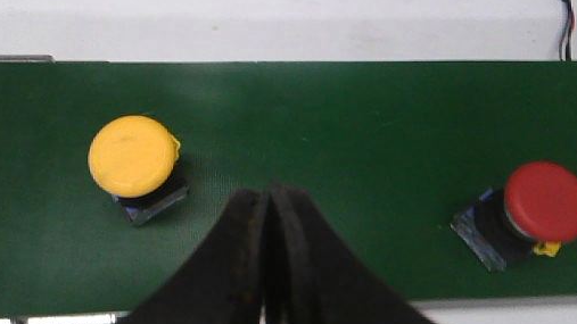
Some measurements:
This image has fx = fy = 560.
Operator: the yellow button seen at (133, 150), width
Robot: Best guess: 1.6 inches.
Operator: What is the direct line distance between the yellow button seen at (133, 150) and the red button seen at (547, 200)?
Robot: It comes to 7.8 inches.
